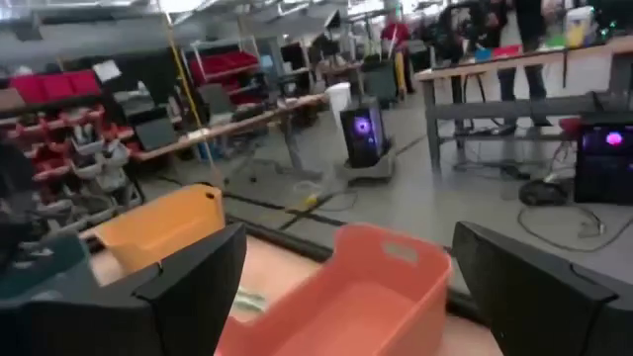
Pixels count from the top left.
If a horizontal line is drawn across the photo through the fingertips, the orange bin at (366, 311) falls below it.
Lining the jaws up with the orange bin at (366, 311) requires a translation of 2 inches to the right and 8 inches down.
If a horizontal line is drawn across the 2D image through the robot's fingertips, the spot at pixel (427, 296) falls below it.
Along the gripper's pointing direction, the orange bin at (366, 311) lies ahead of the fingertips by 7 inches.
